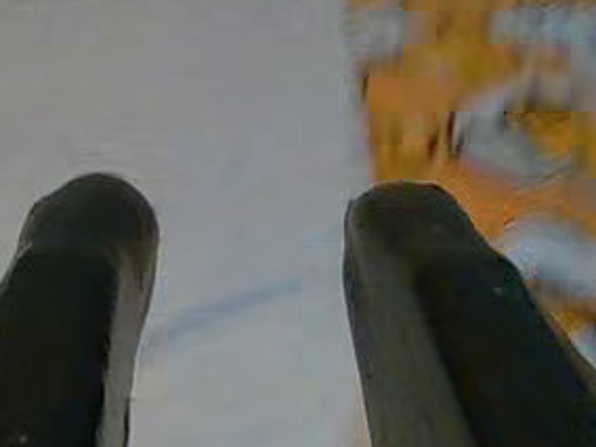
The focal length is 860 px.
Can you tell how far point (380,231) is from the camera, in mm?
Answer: The camera is 99 millimeters from point (380,231).
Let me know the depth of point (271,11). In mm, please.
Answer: Roughly 965 millimeters.
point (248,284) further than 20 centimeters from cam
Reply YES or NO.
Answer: YES
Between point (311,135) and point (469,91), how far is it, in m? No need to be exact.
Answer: roughly 0.15 meters
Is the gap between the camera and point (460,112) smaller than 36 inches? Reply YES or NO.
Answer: YES
